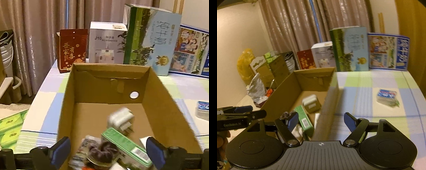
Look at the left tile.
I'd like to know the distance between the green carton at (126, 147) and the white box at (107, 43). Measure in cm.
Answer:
40.1 cm
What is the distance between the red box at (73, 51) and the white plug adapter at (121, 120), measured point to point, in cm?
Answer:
35.7 cm
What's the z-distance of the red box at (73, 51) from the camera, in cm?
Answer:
59.9 cm
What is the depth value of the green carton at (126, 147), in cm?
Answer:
29.0 cm
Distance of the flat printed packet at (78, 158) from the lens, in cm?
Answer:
29.2 cm
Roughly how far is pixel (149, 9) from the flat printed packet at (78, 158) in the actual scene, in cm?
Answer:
51.2 cm
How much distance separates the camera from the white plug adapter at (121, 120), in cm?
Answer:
35.0 cm
